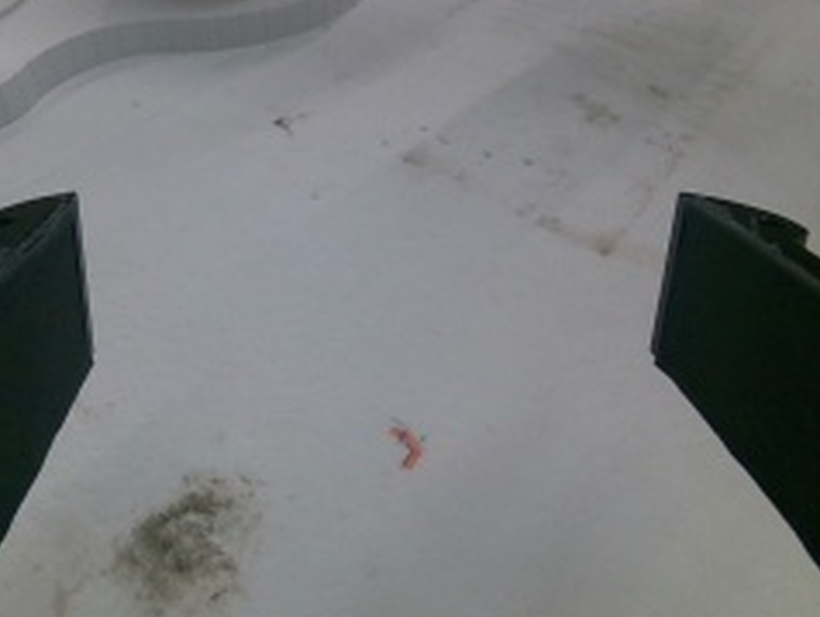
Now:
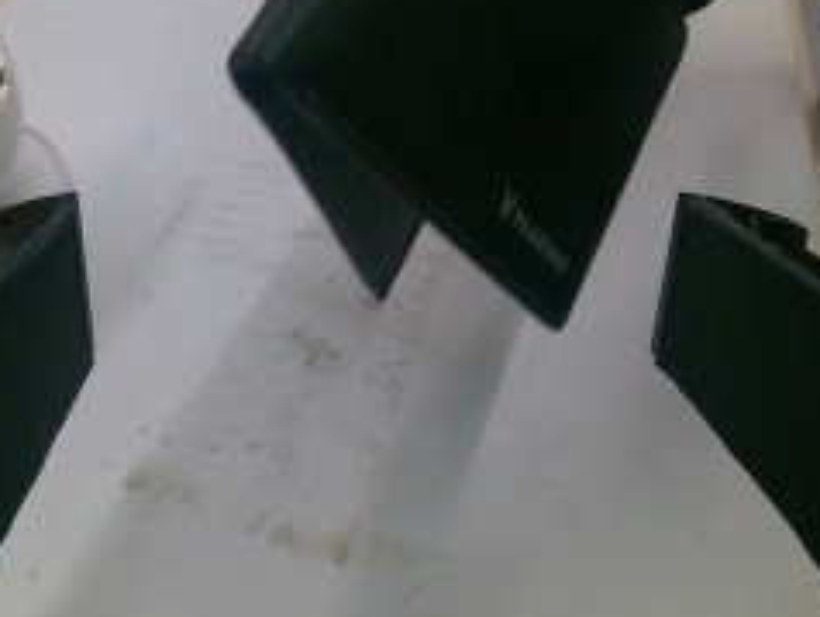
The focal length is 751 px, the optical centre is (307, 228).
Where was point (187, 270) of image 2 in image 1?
[476, 35]
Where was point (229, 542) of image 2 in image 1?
[495, 216]
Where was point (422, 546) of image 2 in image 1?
hidden
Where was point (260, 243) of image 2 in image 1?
[549, 30]
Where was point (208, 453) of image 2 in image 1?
[482, 156]
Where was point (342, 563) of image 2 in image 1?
[605, 255]
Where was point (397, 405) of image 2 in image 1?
[676, 164]
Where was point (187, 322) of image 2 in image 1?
[472, 69]
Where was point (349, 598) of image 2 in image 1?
[609, 279]
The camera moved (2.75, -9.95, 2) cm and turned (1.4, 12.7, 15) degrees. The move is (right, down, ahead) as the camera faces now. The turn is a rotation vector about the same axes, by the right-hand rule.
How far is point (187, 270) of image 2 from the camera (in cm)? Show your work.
Same point in image 1: (476, 35)
Lens distortion: small
Corrected for the turn = (476, 35) rotated by (-1.4, -12.7, -15) degrees = (256, 43)
Disparity in y = 43 - 270 = -227 px
Pixels from centre = 43 - 228 = -185 px
Depth = (focal length × move down - pixels from centre × move ahead) / disparity = (751 × (-9.95) - (-185) × 2) / (-227) = (-7472.45 - (-370)) / (-227) = -7102.45 / (-227) = 31.3 cm
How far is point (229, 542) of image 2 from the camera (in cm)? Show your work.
Same point in image 1: (495, 216)
Lens distortion: small
Corrected for the turn = (495, 216) rotated by (-1.4, -12.7, -15) degrees = (320, 209)
Disparity in y = 209 - 542 = -333 px
Pixels from centre = 209 - 228 = -19 px
Depth = (focal length × move down - pixels from centre × move ahead) / disparity = (751 × (-9.95) - (-19) × 2) / (-333) = (-7472.45 - (-38)) / (-333) = -7434.45 / (-333) = 22.3 cm
